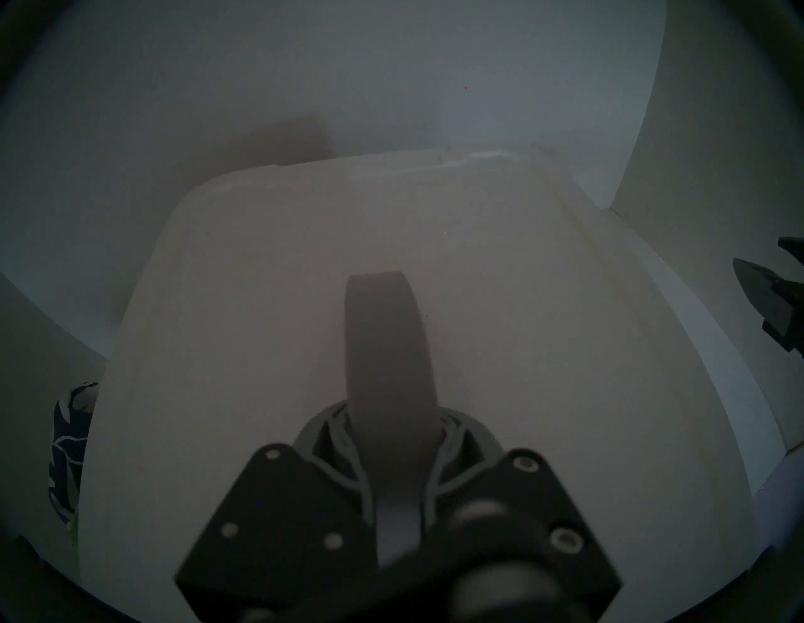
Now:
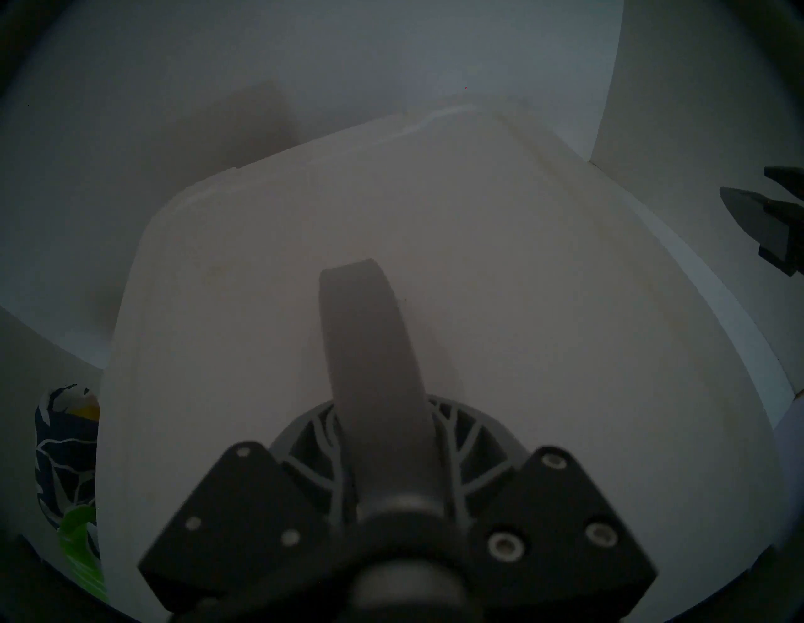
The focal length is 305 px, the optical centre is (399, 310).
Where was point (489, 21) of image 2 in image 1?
[529, 72]
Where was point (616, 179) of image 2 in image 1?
[635, 228]
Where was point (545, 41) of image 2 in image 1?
[580, 93]
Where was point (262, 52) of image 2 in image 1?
[312, 87]
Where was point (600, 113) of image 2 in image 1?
[625, 163]
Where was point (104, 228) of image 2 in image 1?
[139, 234]
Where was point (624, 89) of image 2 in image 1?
[651, 142]
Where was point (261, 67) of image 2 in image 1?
[309, 101]
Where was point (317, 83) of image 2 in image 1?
[361, 121]
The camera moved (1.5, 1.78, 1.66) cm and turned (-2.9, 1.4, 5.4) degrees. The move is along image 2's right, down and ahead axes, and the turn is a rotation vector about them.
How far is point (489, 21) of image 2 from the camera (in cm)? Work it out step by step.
Same point in image 1: (529, 72)
Lens distortion: too large to triangulate
Depth by eye ≈ 28.3 cm
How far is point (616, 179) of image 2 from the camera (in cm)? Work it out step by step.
Same point in image 1: (635, 228)
Lens distortion: too large to triangulate
Depth by eye ≈ 48.6 cm
